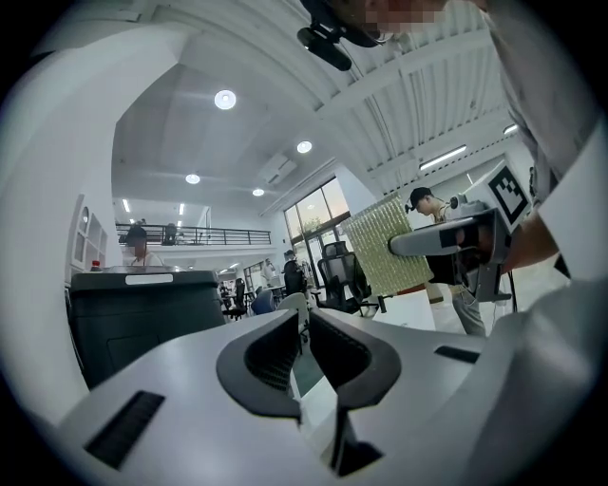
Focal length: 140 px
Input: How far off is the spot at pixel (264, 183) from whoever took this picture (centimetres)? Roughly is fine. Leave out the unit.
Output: 630
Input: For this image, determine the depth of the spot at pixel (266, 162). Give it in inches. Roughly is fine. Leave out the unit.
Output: 208
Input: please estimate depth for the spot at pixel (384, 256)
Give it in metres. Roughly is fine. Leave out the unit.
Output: 0.16
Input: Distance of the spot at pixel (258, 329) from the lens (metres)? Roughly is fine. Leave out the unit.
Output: 0.07
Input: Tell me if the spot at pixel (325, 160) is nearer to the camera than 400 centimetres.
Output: Nope.
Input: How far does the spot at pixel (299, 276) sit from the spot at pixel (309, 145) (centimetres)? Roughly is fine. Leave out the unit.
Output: 471
